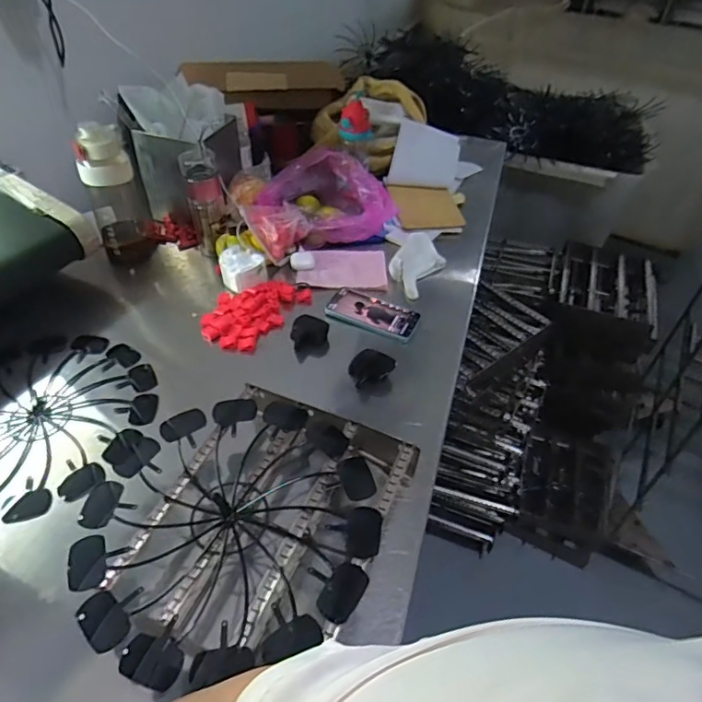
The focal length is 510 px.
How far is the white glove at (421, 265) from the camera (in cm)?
102.7
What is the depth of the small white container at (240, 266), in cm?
97.0
